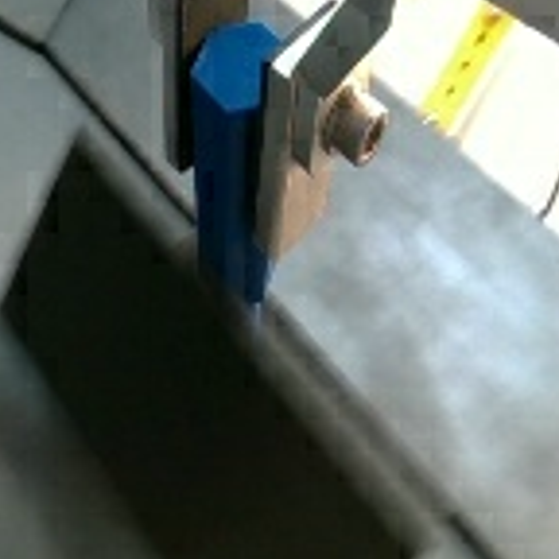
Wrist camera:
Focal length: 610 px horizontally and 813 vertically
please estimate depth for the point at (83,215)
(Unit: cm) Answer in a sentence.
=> The image puts the point at (83,215) at a depth of 15.9 cm.
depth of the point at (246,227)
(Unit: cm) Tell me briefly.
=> The point at (246,227) sits 14.8 cm from the camera.
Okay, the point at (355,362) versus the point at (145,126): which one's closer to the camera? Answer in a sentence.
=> Between the point at (355,362) and the point at (145,126), the one closer to the camera is the point at (355,362).
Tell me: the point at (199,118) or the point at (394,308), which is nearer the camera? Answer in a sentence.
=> Of the two, the point at (199,118) and the point at (394,308), the one nearest the camera is the point at (199,118).
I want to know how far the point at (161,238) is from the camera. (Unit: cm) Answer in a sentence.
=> Seen from the camera, the point at (161,238) lies at a depth of 15.1 cm.
